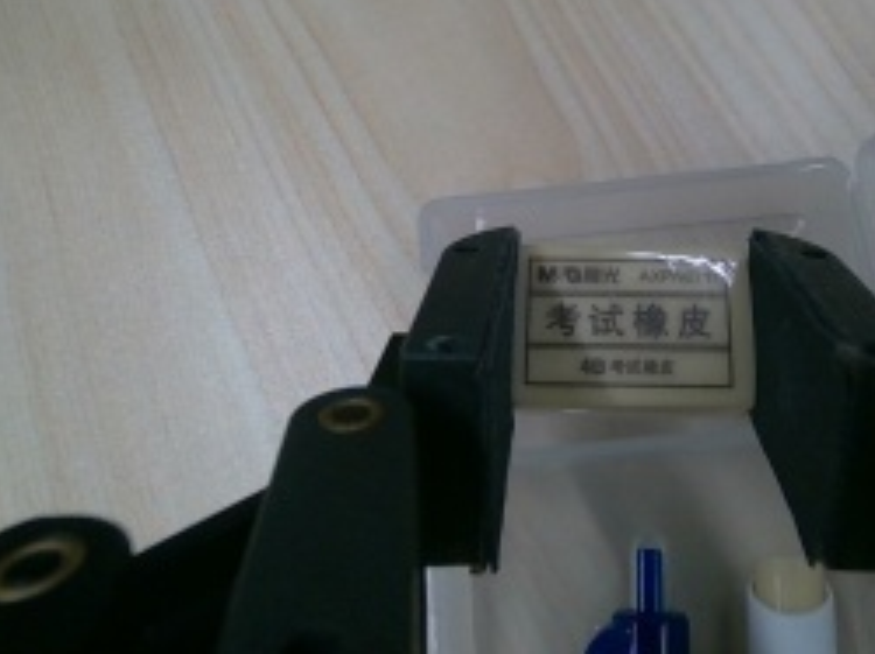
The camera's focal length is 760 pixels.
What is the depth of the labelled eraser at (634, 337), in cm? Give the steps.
Physical size ≈ 1.8 cm
Opposite edges: (634, 405), (636, 251)
Size in the image = √((636 - 634)² + (405 - 251)²) = 154 px
Depth = focal length · physical size / size in the image = 760 · 1.8 / 154 = 8.9 cm
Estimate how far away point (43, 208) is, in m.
0.152
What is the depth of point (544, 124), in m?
0.153
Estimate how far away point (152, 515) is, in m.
0.131
